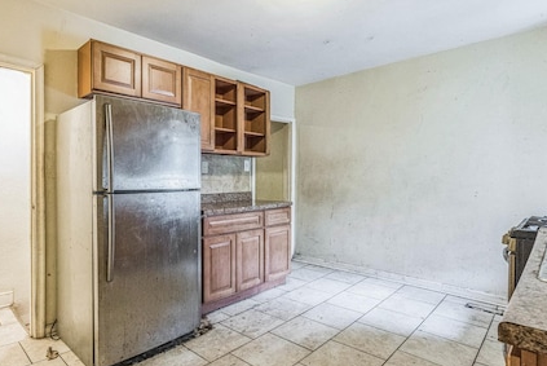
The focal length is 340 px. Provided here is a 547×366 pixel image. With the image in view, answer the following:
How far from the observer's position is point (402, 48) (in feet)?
11.3

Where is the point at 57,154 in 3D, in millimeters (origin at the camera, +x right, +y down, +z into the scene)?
(-1598, -212, 2413)

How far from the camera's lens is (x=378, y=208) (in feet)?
13.2

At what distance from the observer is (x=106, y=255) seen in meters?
2.02

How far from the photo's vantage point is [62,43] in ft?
8.04

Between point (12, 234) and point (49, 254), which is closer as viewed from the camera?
point (49, 254)

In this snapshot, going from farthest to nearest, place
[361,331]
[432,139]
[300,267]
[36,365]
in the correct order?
[300,267] → [432,139] → [361,331] → [36,365]

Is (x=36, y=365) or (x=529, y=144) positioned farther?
(x=529, y=144)

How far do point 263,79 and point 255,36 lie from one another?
1322mm

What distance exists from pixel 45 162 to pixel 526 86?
158 inches

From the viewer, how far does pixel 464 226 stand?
3485 mm

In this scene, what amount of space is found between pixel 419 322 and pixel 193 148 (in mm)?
2281

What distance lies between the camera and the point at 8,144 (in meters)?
3.01

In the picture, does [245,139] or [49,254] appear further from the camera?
[245,139]

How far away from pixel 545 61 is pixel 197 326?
3.58 m

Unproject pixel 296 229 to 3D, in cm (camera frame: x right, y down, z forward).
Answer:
(30, 64, 480)

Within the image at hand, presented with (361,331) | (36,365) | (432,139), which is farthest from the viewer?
(432,139)

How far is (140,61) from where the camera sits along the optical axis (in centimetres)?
265

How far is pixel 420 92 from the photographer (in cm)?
369

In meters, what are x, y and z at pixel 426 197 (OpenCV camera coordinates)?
(1.57, 0.14, 3.70)

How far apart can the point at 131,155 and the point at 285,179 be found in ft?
9.35

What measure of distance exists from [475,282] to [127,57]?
3.70 metres

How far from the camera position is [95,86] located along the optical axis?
7.87 feet
